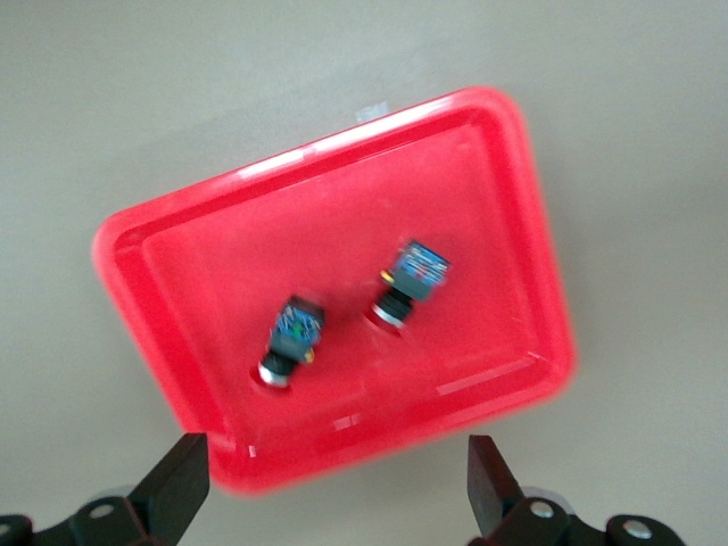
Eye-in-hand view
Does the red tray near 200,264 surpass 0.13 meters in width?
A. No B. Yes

B. Yes

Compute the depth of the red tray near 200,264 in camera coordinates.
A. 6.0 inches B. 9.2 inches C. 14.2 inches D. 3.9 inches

C. 14.2 inches

